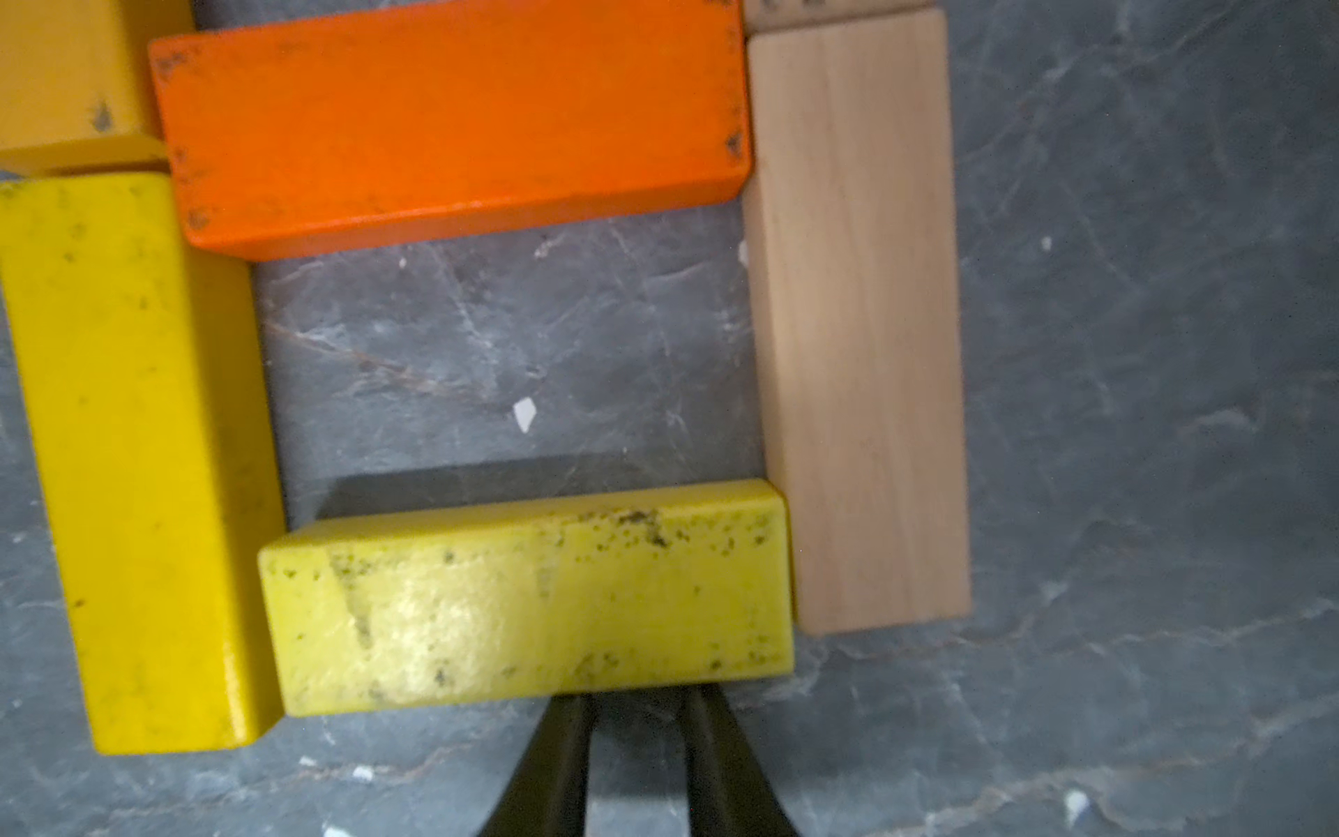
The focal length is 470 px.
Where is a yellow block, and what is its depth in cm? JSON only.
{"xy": [132, 315], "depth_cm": 7.6}
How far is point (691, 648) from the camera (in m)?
0.081
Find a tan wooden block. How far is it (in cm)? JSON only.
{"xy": [848, 196], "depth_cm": 7.3}
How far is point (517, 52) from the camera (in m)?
0.072
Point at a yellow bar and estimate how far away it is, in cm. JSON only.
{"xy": [95, 97], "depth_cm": 7.2}
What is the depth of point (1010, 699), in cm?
9.7
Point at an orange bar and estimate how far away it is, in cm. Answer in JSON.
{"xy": [462, 117], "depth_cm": 7.3}
